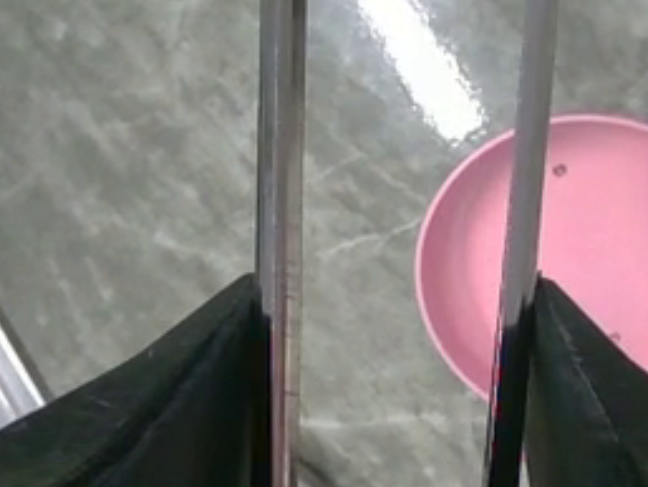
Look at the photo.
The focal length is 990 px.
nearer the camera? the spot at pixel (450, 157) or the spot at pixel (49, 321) spot at pixel (450, 157)
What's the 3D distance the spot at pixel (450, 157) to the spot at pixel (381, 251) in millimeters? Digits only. 46
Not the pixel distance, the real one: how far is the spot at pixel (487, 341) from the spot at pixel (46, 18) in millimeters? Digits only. 227
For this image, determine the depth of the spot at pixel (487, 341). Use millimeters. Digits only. 352
